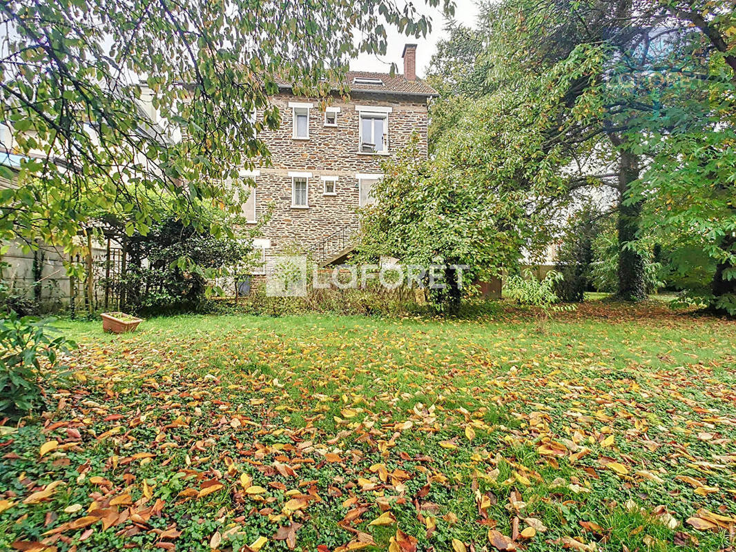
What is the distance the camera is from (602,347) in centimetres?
562

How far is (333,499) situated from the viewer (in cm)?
198

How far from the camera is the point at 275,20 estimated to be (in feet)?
12.6

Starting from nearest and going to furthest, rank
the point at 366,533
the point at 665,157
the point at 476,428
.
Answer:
1. the point at 366,533
2. the point at 476,428
3. the point at 665,157

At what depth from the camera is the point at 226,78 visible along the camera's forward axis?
134 inches

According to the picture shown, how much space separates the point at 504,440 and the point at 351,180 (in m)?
14.7

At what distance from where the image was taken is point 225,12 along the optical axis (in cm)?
369

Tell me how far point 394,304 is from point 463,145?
16.3ft

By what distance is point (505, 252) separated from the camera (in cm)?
876

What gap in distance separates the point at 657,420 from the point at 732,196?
271 inches

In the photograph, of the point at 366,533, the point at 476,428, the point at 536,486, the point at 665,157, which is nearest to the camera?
the point at 366,533

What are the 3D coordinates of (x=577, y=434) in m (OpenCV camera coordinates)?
(1.65, 1.25, 2.71)

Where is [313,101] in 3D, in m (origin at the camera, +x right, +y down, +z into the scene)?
(-2.51, -8.09, 15.95)

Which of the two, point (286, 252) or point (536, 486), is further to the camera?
point (286, 252)

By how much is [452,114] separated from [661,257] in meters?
11.5

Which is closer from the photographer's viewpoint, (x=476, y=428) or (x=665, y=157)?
(x=476, y=428)

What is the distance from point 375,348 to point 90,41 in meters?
4.85

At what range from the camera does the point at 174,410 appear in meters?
2.93

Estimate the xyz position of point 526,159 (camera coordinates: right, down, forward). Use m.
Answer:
(4.14, -3.04, 8.98)

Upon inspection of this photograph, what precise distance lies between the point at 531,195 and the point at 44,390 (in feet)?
33.5

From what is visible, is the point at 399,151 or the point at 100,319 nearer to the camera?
the point at 100,319

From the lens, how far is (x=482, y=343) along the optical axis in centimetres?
576

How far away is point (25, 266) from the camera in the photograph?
24.3 feet
